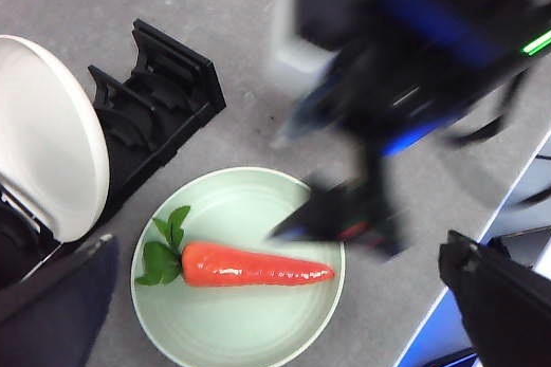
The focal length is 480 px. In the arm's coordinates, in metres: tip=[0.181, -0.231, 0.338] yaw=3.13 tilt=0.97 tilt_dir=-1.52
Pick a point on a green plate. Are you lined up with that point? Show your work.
Green plate: at (244, 343)
Where the gripper would land if lowered straight down: below the picture
Gap right in the picture ≈ -0.063 m
Gap up in the picture ≈ 0.051 m
Picture right, in the arm's axes = (cos(yaw), sin(yaw)) = (cos(3.13), sin(3.13)) = (-1.000, 0.012)
Picture up, in the arm's axes = (-sin(yaw), cos(yaw)) = (-0.012, -1.000)
Move = gap right × picture right + gap up × picture up = -0.063 × (-1.000, 0.012) + 0.051 × (-0.012, -1.000) = (0.062, -0.052) m
Target = tip + move = (0.181, -0.231) + (0.062, -0.052) = (0.243, -0.283) m
Length of the move = √(0.062² + (-0.052)²) = 0.081 m
Lined up (within 0.02 m)? 0.081 ≥ 0.02, so no
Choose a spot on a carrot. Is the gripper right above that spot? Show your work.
Carrot: at (253, 267)
Where the gripper would land if lowered straight down: below the picture
Gap right in the picture ≈ -0.053 m
Gap up in the picture ≈ 0.109 m
Picture right, in the arm's axes = (cos(yaw), sin(yaw)) = (cos(3.13), sin(3.13)) = (-1.000, 0.012)
Picture up, in the arm's axes = (-sin(yaw), cos(yaw)) = (-0.012, -1.000)
Move = gap right × picture right + gap up × picture up = -0.053 × (-1.000, 0.012) + 0.109 × (-0.012, -1.000) = (0.052, -0.110) m
Target = tip + move = (0.181, -0.231) + (0.052, -0.110) = (0.233, -0.341) m
Length of the move = √(0.052² + (-0.110)²) = 0.122 m
Lined up (within 0.02 m)? 0.122 ≥ 0.02, so no
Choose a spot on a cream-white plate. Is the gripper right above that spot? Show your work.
Cream-white plate: at (37, 135)
Where the gripper would land if lowered straight down: below the picture
Gap right in the picture ≈ -0.267 m
Gap up in the picture ≈ 0.236 m
Picture right, in the arm's axes = (cos(yaw), sin(yaw)) = (cos(3.13), sin(3.13)) = (-1.000, 0.012)
Picture up, in the arm's axes = (-sin(yaw), cos(yaw)) = (-0.012, -1.000)
Move = gap right × picture right + gap up × picture up = -0.267 × (-1.000, 0.012) + 0.236 × (-0.012, -1.000) = (0.264, -0.239) m
Target = tip + move = (0.181, -0.231) + (0.264, -0.239) = (0.445, -0.470) m
Length of the move = √(0.264² + (-0.239)²) = 0.356 m
Lined up (within 0.02 m)? 0.356 ≥ 0.02, so no
